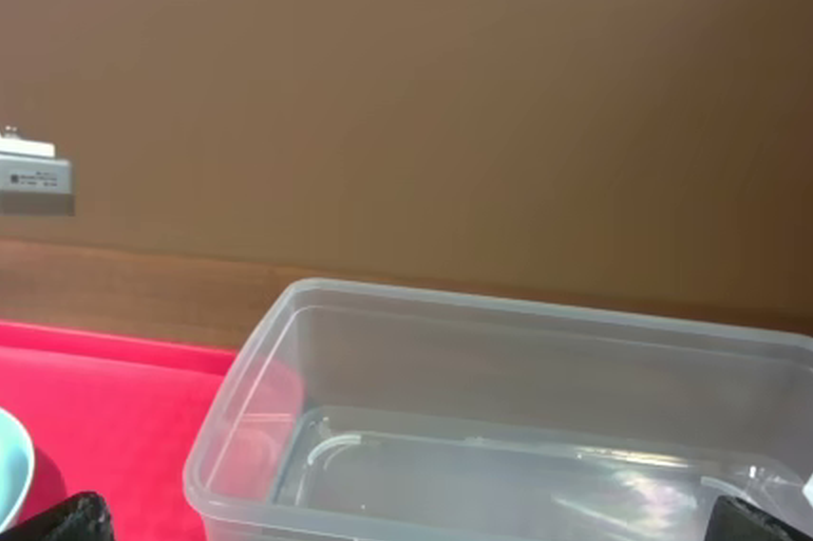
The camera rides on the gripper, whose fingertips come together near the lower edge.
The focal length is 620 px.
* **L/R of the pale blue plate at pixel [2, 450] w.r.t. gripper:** left
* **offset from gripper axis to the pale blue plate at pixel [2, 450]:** left: 220 mm, down: 141 mm
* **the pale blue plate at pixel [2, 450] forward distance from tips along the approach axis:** 192 mm
